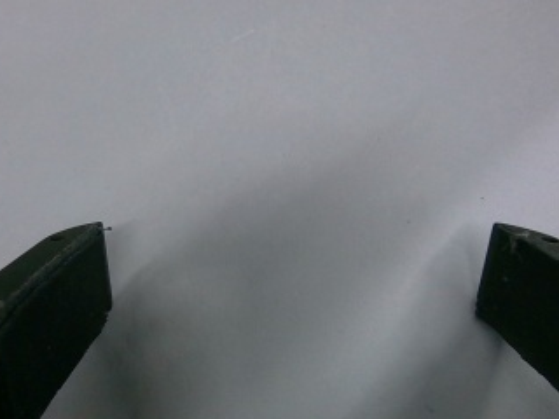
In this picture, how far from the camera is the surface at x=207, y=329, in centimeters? 10.2
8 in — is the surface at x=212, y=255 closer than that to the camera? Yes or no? yes
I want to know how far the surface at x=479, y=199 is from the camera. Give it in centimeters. 12.0
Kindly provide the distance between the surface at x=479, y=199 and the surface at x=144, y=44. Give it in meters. 0.131
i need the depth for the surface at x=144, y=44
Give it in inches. 5.6
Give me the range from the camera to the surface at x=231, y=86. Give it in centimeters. 13.6
